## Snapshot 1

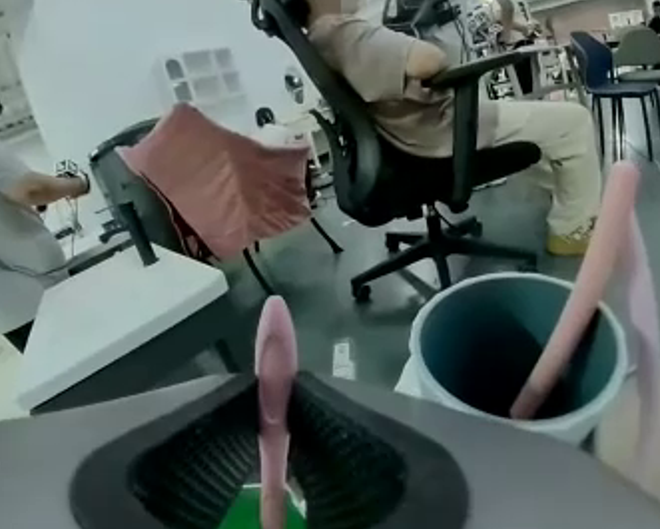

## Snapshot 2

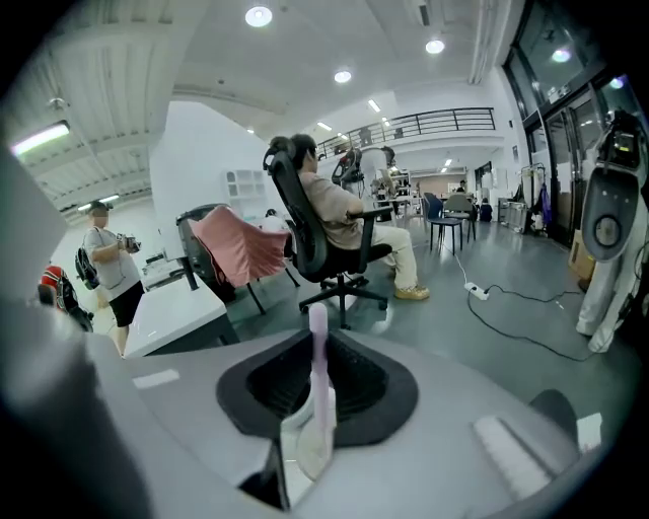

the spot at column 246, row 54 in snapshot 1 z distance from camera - 10.7 feet
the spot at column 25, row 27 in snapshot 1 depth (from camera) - 3.8 feet
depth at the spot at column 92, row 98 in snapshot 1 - 6.6 feet
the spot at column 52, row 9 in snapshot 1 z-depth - 4.9 feet
